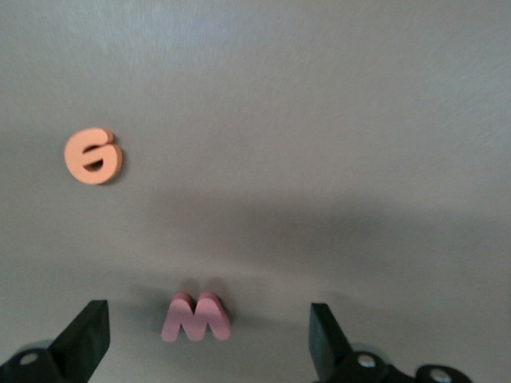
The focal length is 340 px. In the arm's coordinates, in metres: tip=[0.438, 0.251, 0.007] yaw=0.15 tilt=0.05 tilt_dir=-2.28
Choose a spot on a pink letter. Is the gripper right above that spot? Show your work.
Pink letter: at (209, 313)
Where the gripper would land: (214, 300)
Offset right in the picture ≈ -0.002 m
Offset up in the picture ≈ -0.007 m
Picture right, in the arm's axes = (cos(yaw), sin(yaw)) = (cos(0.15), sin(0.15)) = (0.989, 0.149)
Picture up, in the arm's axes = (-sin(yaw), cos(yaw)) = (-0.149, 0.989)
Move = offset right × picture right + offset up × picture up = -0.002 × (0.989, 0.149) + (-0.007) × (-0.149, 0.989) = (-0.001, -0.007) m
Goal = tip + move = (0.438, 0.251) + (-0.001, -0.007) = (0.437, 0.244) m
Length of the move = √((-0.001)² + (-0.007)²) = 0.007 m
Lined up (within 0.02 m)? 0.007 < 0.02, so yes
